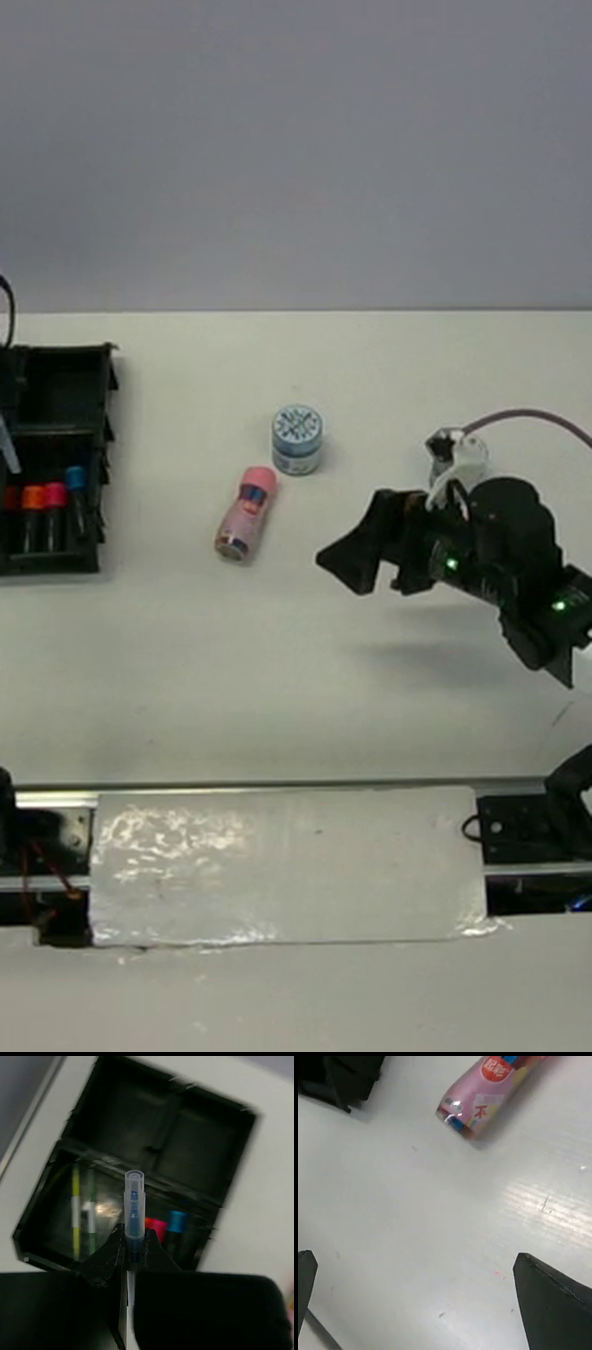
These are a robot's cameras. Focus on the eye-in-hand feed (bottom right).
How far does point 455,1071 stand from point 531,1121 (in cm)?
11.1

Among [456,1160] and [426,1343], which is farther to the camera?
[456,1160]

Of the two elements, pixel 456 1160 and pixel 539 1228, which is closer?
pixel 539 1228

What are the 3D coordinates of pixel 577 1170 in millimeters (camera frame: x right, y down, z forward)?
(104, -26, 283)

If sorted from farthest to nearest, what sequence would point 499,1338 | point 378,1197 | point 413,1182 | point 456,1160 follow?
point 378,1197, point 413,1182, point 456,1160, point 499,1338

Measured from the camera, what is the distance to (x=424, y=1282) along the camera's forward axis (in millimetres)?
341

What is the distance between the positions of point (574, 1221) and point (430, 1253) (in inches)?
5.44

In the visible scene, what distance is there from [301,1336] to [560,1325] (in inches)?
15.90

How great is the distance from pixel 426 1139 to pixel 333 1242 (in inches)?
6.87

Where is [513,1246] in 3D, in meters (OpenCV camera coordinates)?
(0.058, 0.037, 0.298)

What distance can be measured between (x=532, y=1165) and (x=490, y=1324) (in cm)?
14.0

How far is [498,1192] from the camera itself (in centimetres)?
31.7

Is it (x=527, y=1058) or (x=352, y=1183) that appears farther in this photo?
(x=352, y=1183)

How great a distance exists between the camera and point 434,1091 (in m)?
0.385

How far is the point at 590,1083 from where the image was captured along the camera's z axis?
291mm

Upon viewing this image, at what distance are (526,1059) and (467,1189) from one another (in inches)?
4.82

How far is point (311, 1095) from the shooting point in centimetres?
46.8

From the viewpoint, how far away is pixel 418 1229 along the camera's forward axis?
35.9cm

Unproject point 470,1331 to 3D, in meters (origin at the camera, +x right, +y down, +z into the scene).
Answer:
(0.022, 0.112, 0.304)

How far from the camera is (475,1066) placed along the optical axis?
30.9 cm

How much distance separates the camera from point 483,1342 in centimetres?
29.5

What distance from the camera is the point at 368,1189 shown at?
0.412m

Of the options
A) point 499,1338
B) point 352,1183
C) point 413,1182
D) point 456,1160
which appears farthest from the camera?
point 352,1183
